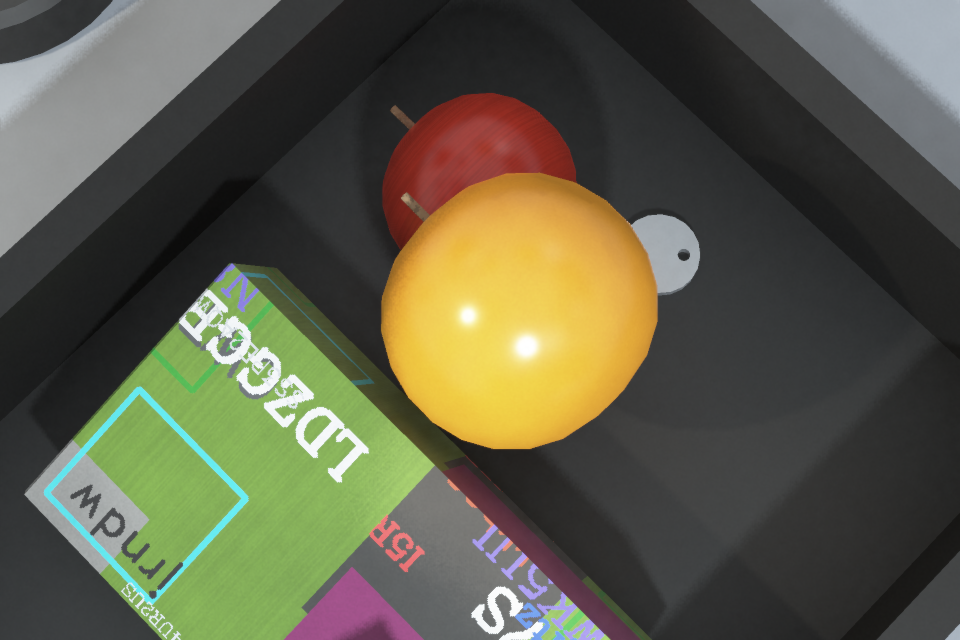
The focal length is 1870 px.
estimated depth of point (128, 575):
539 mm
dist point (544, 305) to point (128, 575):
153 mm
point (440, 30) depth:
619 mm
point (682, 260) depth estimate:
601 mm
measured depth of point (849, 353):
594 mm
